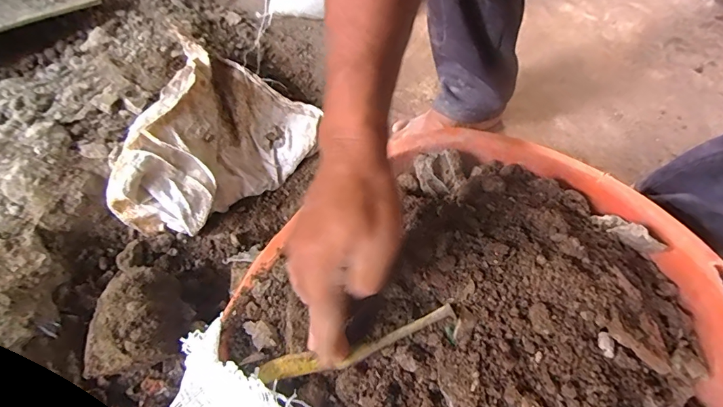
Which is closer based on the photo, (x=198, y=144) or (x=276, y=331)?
(x=276, y=331)

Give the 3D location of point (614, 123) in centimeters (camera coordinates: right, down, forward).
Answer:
(43.6, -13.8, 69.4)

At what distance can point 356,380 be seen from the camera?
295 mm

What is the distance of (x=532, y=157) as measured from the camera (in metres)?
0.448

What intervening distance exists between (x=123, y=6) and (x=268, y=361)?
0.679 m

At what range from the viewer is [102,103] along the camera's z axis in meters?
0.537

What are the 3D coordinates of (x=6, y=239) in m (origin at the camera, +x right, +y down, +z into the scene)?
(-0.376, 0.038, 0.427)

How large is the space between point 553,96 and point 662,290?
455mm

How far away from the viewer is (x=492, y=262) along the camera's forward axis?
32.3 centimetres

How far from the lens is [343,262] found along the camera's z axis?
25.6 centimetres

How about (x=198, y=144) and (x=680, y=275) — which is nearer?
(x=680, y=275)

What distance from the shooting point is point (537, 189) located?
404mm

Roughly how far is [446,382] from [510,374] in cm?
4.4

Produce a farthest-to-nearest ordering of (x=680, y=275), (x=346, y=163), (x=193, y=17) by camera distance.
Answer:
(x=193, y=17) → (x=680, y=275) → (x=346, y=163)

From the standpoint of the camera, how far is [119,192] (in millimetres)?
459

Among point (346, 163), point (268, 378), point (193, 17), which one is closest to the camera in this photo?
point (346, 163)

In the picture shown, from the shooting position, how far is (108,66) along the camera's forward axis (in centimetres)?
58.6

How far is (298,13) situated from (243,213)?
43.5cm

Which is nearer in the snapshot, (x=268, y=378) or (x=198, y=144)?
(x=268, y=378)

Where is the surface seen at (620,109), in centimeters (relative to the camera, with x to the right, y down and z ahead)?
(45.8, -16.6, 71.3)

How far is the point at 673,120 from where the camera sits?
704 mm

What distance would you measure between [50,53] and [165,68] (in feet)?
0.639

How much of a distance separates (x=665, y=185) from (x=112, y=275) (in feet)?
2.188
